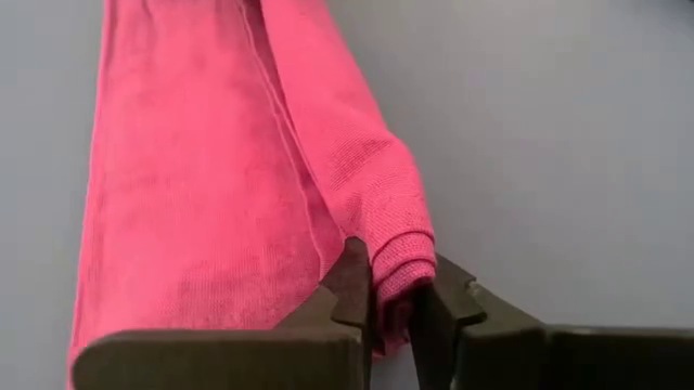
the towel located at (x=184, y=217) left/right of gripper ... left
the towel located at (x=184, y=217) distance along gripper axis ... 1.1 inches
